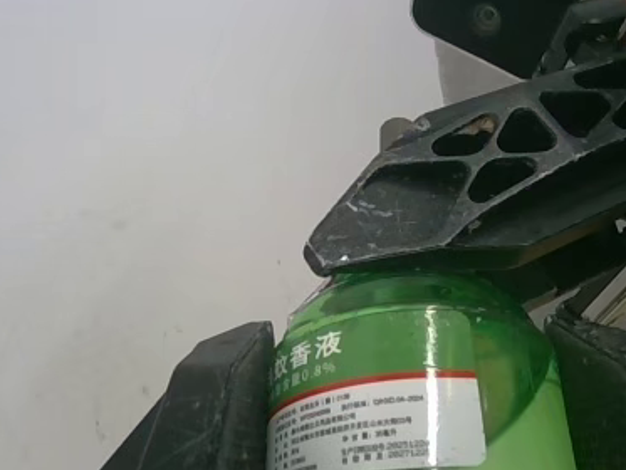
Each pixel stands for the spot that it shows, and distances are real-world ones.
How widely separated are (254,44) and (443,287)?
36.3 centimetres

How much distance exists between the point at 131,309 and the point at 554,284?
9.03 inches

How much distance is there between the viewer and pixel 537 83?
0.104m

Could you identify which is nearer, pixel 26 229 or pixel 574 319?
pixel 574 319

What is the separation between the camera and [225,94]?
1.286 ft

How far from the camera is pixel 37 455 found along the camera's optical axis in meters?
0.261

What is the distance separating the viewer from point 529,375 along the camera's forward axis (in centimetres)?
8.1

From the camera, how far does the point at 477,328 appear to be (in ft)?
0.266

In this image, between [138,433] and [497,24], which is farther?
[497,24]

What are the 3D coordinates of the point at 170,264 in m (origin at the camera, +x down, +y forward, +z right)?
(0.015, 0.338, -0.072)

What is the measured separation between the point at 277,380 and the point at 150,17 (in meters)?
0.300

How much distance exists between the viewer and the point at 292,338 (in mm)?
88

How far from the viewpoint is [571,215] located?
0.295 ft

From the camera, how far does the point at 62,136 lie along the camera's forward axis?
0.960ft

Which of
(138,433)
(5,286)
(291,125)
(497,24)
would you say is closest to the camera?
(138,433)

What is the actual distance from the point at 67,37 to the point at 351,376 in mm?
271

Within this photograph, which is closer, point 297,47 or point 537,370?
point 537,370

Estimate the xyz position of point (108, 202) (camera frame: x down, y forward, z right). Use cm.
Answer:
(-1.4, 30.9, -9.3)

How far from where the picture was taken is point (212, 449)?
0.215ft

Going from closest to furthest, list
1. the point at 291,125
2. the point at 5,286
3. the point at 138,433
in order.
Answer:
the point at 138,433
the point at 5,286
the point at 291,125

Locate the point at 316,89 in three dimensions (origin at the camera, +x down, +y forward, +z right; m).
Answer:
(-0.102, 0.479, 0.003)
